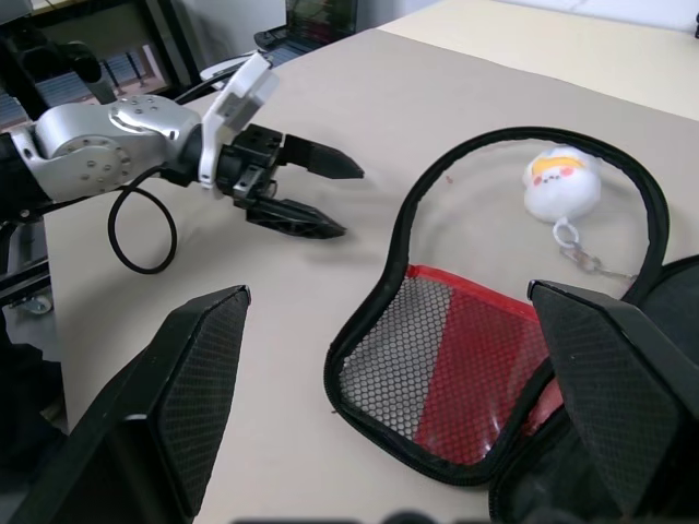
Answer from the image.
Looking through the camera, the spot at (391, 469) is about 23.6 cm away.
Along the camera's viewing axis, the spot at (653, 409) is 6.2 cm out.
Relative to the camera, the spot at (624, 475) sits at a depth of 6.9 cm.
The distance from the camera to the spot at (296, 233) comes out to 34.8 cm.
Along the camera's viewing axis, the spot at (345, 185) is 41.7 cm out.
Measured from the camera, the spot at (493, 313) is 27.0 cm away.
